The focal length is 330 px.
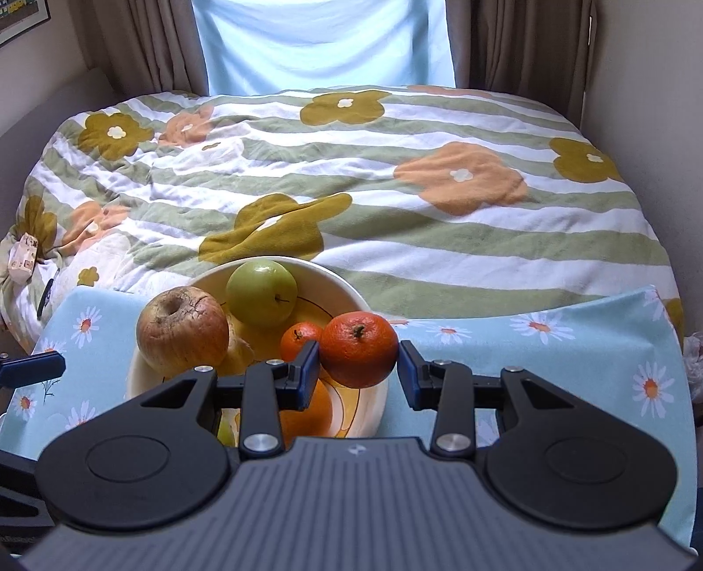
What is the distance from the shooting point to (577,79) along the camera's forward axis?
0.861 m

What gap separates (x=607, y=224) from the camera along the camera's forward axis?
1.654 feet

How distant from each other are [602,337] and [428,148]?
63.9cm

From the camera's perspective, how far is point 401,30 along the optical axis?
108.6 cm

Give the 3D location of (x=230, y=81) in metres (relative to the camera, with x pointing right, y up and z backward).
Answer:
(-0.612, 0.929, -1.320)

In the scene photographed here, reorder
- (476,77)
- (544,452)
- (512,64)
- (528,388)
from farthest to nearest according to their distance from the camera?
(476,77) → (512,64) → (528,388) → (544,452)

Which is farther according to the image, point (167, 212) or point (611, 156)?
point (611, 156)

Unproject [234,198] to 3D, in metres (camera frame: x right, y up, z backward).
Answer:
(-0.284, 0.172, -0.716)

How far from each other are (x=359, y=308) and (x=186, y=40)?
5.150 ft

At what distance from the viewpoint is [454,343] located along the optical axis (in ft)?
0.801

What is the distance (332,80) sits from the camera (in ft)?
4.173

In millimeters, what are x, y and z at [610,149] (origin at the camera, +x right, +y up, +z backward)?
(873, 422, -814)

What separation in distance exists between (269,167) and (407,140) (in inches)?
14.03

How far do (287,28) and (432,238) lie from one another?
1.216 metres

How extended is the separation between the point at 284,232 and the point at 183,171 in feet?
1.625

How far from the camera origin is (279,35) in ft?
3.730

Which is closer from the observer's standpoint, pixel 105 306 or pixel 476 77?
pixel 105 306

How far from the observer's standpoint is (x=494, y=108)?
870mm

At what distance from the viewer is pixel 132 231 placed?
0.692 m

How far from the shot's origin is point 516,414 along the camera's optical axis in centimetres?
6.4

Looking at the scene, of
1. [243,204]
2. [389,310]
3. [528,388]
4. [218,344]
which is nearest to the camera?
[528,388]

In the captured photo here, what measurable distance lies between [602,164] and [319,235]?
75.6 cm
